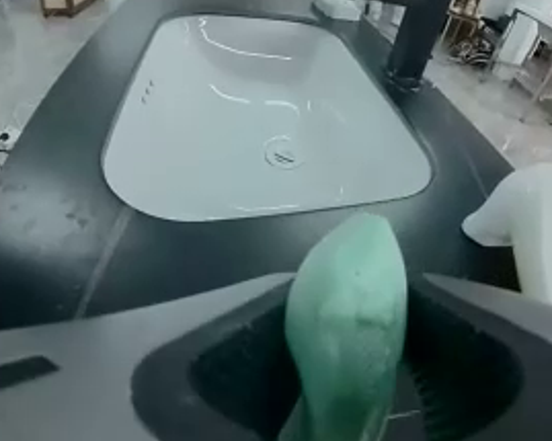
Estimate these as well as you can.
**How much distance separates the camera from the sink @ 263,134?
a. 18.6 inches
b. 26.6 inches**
a

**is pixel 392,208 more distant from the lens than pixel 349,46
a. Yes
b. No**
b

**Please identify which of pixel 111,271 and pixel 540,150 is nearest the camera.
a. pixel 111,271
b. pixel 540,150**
a

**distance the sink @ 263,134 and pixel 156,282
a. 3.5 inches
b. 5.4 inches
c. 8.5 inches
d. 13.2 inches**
d

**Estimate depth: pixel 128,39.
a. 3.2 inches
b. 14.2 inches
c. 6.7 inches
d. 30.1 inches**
b

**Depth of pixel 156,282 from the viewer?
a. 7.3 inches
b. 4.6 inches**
a

